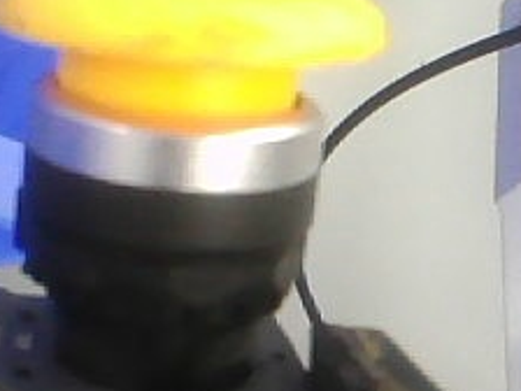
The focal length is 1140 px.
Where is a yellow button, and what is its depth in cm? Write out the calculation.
Pixel: (170, 40)
Edge pixels: (1, 29), (365, 56)
Size in pixels = sqrt((365 - 1)^2 + (56 - 29)^2) = 365 px
True size ≈ 3.3 cm
Depth = focal length * true size / size in pixels = 1140 * 3.3 / 365 = 10.3 cm
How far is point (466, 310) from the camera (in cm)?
125.0
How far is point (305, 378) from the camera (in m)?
0.111
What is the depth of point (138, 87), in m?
0.101
